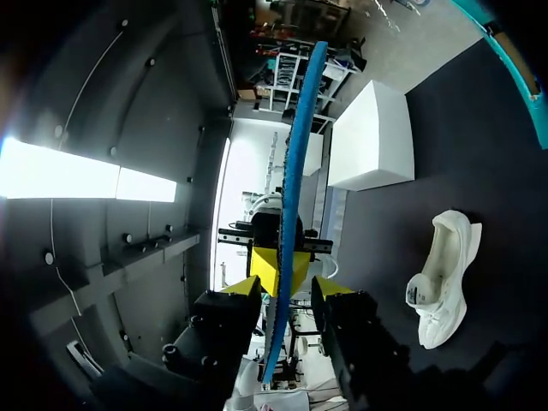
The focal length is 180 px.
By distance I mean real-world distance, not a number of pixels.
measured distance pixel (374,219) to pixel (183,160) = 4.47 metres
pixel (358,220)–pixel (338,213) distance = 0.23 metres
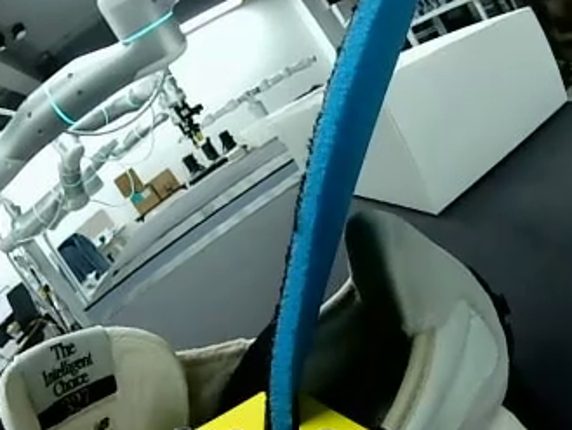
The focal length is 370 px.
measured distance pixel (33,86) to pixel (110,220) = 2.06 metres
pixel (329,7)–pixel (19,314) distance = 4.96 metres
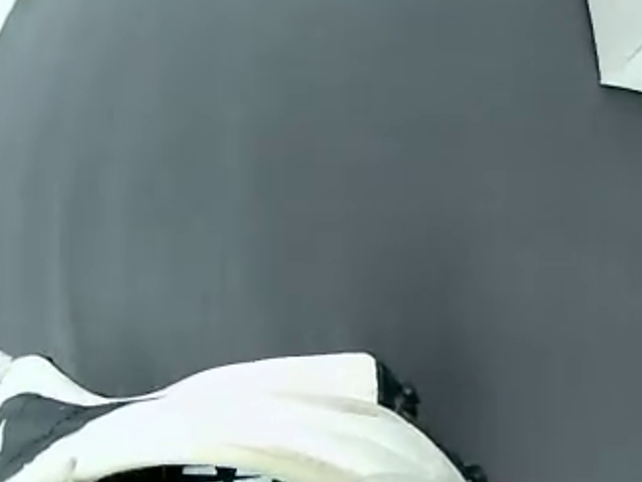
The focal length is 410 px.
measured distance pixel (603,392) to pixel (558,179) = 0.13 metres
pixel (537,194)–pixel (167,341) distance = 0.23 metres
